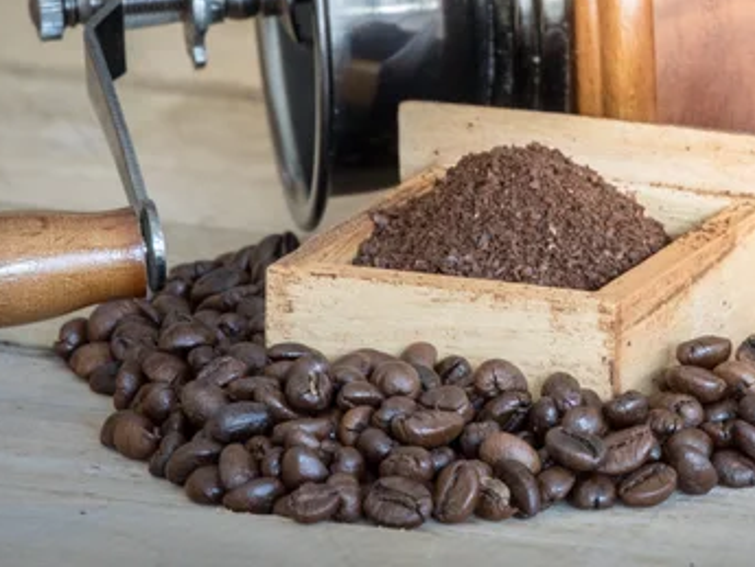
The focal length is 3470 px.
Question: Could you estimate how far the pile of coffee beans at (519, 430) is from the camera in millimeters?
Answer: 581 mm.

